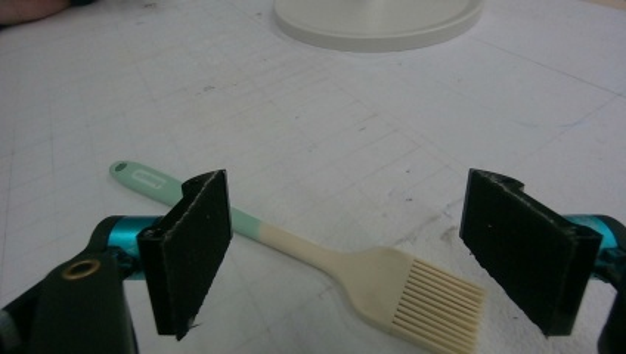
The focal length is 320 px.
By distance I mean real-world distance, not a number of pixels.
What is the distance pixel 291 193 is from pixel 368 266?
0.191ft

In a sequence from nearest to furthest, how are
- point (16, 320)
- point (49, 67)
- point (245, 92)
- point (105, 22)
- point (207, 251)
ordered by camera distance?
point (16, 320) < point (207, 251) < point (245, 92) < point (49, 67) < point (105, 22)

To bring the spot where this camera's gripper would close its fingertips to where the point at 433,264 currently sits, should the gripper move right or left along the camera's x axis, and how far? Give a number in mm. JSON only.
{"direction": "right", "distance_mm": 43}

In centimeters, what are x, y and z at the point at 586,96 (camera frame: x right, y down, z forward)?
(17.7, -5.2, 20.4)

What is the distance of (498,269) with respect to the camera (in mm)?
86

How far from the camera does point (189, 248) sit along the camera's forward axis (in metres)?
0.075

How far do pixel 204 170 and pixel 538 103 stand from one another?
0.213 m

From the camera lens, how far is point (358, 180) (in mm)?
172

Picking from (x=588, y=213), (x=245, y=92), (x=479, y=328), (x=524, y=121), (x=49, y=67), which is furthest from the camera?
(x=49, y=67)

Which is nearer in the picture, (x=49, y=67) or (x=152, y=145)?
(x=152, y=145)

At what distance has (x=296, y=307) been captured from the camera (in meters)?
0.128

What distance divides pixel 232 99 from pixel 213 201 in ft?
0.527

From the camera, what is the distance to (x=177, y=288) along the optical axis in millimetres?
68

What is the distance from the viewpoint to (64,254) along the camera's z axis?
0.155 m

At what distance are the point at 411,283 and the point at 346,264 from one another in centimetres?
2.6

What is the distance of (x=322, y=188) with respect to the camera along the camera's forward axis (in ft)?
0.558

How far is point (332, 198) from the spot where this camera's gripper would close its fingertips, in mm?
53

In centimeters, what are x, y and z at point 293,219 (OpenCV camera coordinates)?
(-0.9, 2.0, 15.8)

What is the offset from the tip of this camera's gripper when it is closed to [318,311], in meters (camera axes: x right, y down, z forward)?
(-0.006, 0.045, 0.014)

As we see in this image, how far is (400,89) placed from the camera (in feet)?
0.741

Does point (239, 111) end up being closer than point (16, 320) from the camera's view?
No

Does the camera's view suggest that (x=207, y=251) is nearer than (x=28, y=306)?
No

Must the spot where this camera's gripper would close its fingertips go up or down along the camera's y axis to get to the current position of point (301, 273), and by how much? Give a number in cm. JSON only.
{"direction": "down", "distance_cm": 3.3}

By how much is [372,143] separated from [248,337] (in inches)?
4.81

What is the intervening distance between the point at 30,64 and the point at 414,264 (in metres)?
0.387

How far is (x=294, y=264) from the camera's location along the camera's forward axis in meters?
0.141

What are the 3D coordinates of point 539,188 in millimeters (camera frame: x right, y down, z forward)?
(114, 5, 159)
